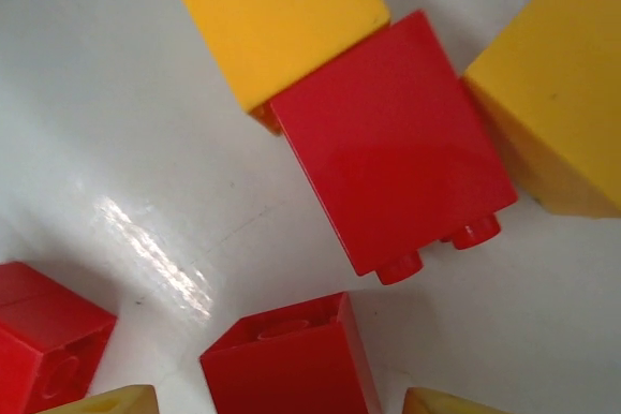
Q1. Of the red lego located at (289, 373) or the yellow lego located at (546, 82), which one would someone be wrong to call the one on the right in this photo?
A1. the red lego

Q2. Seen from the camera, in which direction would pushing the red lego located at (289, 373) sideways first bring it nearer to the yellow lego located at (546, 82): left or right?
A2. right

